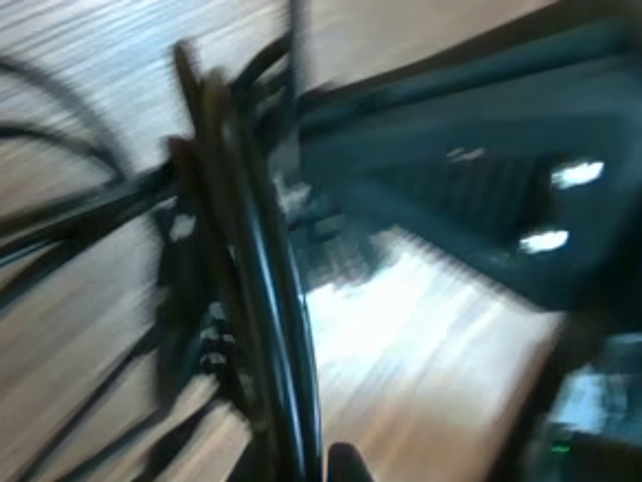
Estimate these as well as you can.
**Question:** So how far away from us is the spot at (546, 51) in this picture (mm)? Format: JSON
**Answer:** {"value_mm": 145}

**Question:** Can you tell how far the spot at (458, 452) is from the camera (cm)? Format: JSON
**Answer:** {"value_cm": 44}

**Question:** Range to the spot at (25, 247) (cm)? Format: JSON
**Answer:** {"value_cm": 22}

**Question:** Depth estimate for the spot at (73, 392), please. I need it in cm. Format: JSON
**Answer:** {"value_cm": 23}

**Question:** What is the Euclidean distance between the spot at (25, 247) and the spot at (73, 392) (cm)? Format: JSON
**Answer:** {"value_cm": 5}

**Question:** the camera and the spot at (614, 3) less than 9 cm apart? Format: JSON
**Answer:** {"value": false}

